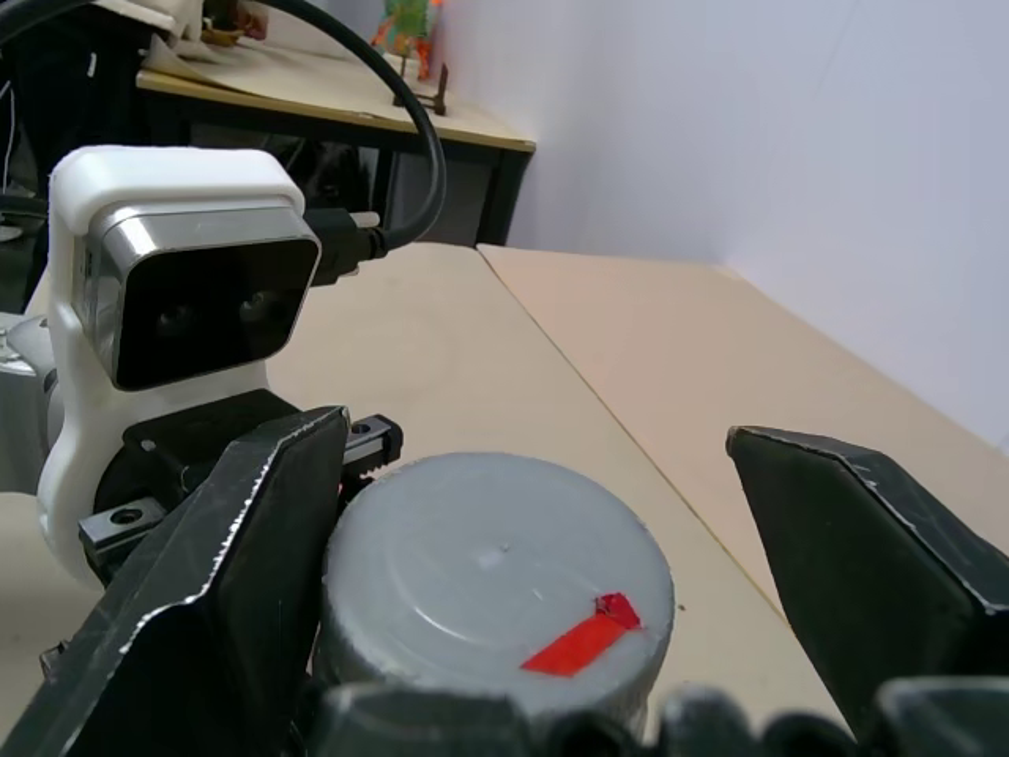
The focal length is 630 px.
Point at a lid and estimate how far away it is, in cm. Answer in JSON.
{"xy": [497, 590], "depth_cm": 7.4}
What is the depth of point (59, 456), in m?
0.142
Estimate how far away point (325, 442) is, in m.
0.084
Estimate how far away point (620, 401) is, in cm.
48.8
